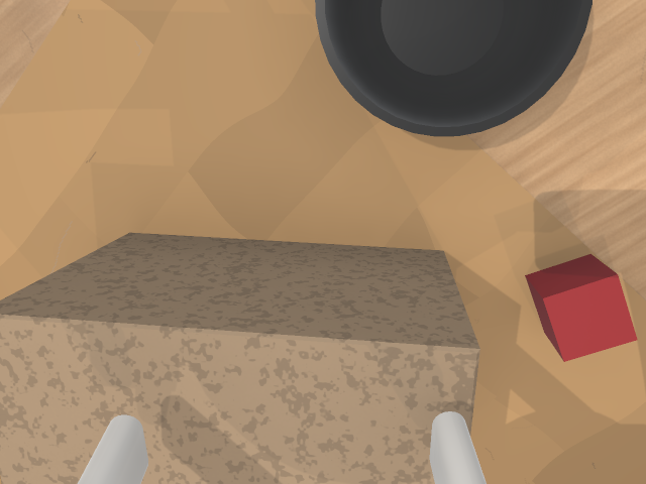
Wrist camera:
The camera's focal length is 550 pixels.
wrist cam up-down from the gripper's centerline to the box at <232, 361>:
Up by 1.2 cm.
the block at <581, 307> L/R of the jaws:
Right.
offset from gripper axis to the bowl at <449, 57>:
Right by 5.3 cm, up by 7.9 cm.
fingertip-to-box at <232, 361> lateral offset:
Left by 1.5 cm.
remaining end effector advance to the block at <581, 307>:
6.6 cm.
